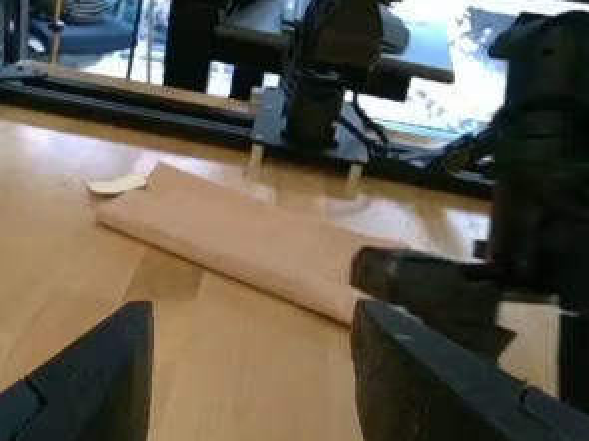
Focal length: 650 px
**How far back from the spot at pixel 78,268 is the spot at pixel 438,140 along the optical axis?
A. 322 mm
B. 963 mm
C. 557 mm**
A

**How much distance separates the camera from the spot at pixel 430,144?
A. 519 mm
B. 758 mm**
B

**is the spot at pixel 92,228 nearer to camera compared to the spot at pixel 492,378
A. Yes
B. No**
B

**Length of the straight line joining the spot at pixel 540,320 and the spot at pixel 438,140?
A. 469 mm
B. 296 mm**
B

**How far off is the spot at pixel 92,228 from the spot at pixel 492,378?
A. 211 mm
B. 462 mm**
B

